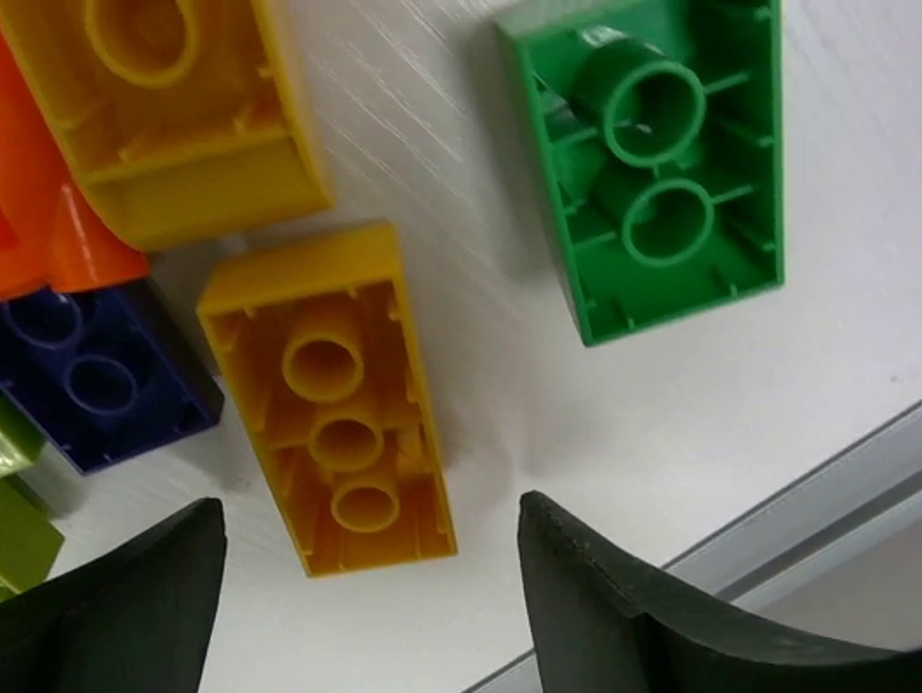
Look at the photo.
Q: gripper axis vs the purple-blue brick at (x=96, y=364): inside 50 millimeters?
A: No.
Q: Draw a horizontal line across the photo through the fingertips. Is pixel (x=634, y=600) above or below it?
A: Below.
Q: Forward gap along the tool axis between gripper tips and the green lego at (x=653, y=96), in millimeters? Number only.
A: 14
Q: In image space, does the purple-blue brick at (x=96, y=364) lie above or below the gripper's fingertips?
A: Above.
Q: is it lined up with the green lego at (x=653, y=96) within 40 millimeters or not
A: No.
